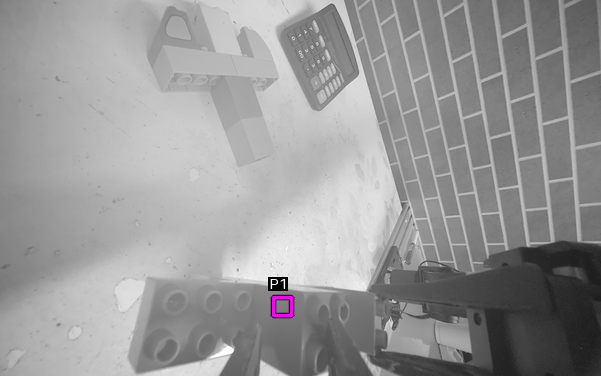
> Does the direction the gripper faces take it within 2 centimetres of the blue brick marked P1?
Yep
